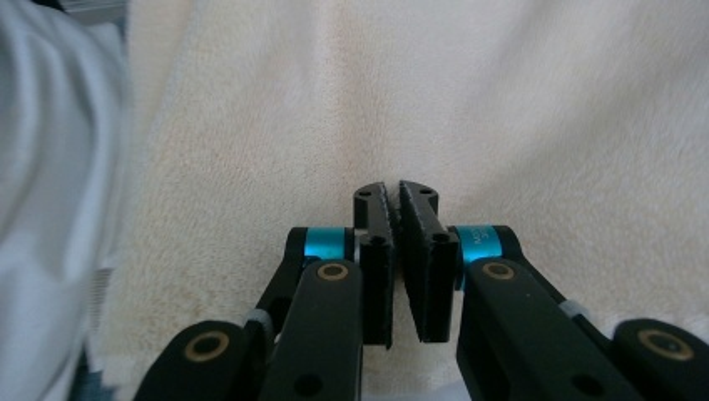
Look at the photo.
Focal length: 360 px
* **measured depth of the surface at 684,27 (cm):** 16.0
* **the towel at 542,126 observed depth (cm):** 16.0
* **the surface at 567,24 distance from viewpoint (cm):** 17.0
* **the surface at 64,276 or the surface at 186,293 nearer camera:** surface at 186,293
* **the towel at 542,126 distance from the surface at 684,27 (cm):** 7.6
